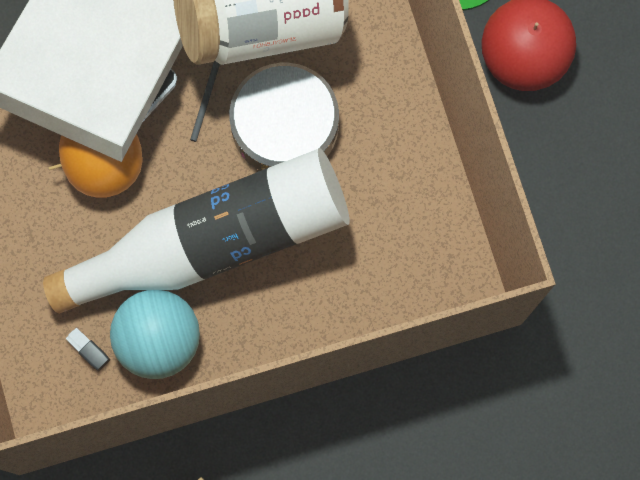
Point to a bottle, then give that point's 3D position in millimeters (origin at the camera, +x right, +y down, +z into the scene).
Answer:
[212,233], at (-78, -5, 1073)

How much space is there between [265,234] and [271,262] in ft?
0.293

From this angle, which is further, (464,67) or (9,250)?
(9,250)

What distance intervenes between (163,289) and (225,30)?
0.653 ft

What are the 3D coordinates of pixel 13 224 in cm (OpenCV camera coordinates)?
(-24.0, -1.2, 116.3)

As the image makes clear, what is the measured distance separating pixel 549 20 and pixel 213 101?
27.1 cm

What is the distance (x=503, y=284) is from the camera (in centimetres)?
115.0

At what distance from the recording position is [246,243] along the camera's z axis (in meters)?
1.074

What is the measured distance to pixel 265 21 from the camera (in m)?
1.058

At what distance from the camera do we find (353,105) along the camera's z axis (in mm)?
1185

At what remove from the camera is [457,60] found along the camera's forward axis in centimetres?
107.1

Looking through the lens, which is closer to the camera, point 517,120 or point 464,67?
point 464,67

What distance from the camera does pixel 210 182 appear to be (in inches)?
46.10

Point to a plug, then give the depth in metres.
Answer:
(88, 350), 1.130 metres

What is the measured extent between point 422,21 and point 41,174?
0.323 metres

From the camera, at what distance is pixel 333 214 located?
106.4cm

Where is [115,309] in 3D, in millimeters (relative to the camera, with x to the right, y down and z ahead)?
(-158, 54, 1149)

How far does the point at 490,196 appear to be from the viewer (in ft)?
3.602
